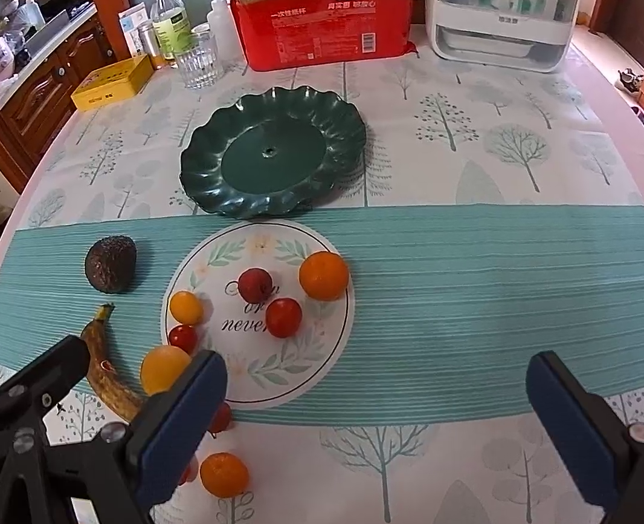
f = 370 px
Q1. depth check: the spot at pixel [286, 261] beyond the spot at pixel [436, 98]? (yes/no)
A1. No

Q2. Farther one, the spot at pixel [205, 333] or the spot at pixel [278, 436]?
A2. spot at pixel [205, 333]

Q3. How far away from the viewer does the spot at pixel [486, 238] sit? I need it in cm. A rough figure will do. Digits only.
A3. 36

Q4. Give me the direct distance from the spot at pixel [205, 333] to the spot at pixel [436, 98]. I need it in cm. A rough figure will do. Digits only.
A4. 45

